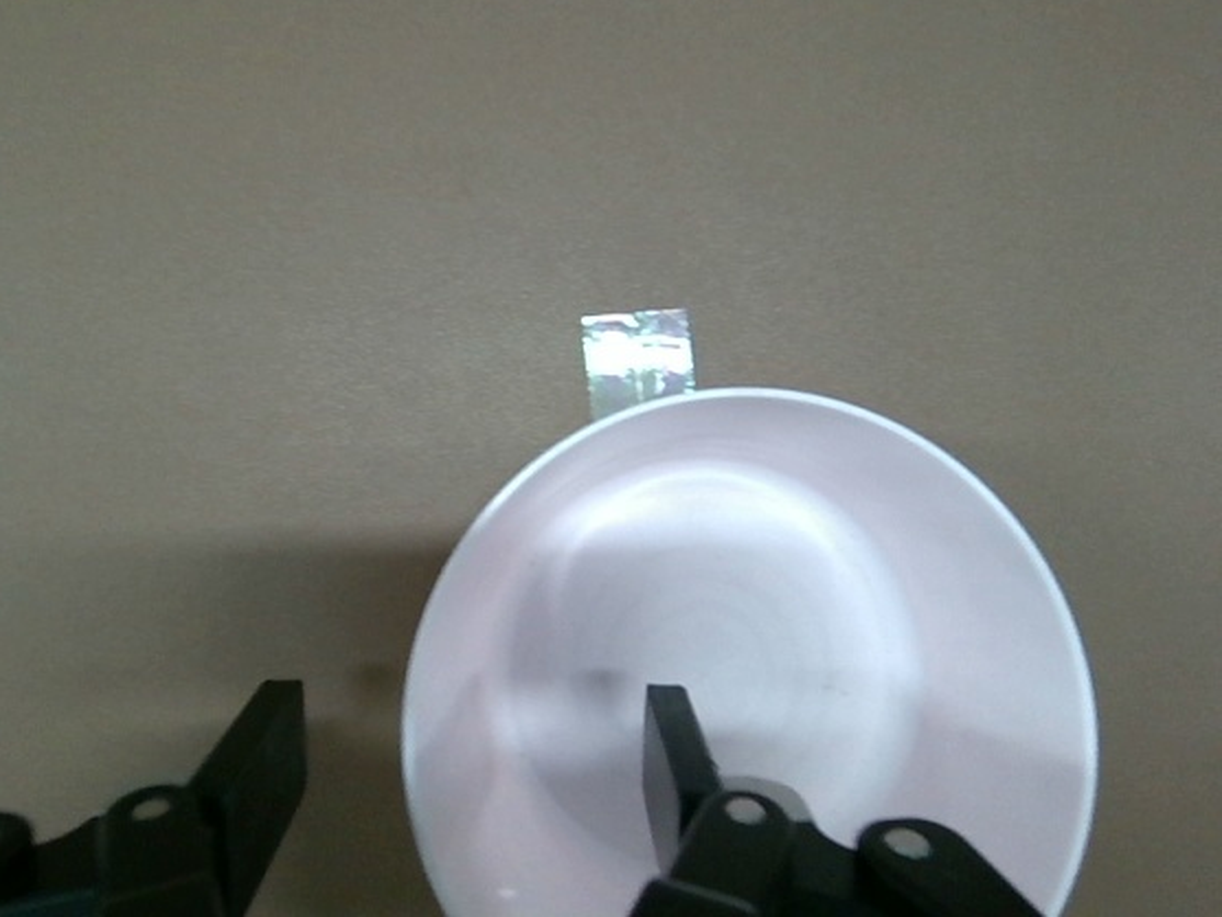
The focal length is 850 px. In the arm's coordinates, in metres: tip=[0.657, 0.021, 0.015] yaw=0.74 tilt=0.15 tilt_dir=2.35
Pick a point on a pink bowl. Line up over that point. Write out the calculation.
Pink bowl: at (760, 610)
Spot straight below the gripper: (476, 706)
Error right in the picture ≈ 0.062 m
Error up in the picture ≈ 0.016 m
Picture right, in the arm's axes = (cos(yaw), sin(yaw)) = (cos(0.74), sin(0.74)) = (0.738, 0.674)
Picture up, in the arm's axes = (-sin(yaw), cos(yaw)) = (-0.674, 0.738)
Move = error right × picture right + error up × picture up = 0.062 × (0.738, 0.674) + 0.016 × (-0.674, 0.738) = (0.035, 0.054) m
Goal = tip + move = (0.657, 0.021) + (0.035, 0.054) = (0.692, 0.075) m
Distance to move = √(0.035² + 0.054²) = 0.064 m
Already lined up (within 0.02 m)? 0.064 ≥ 0.02, so no
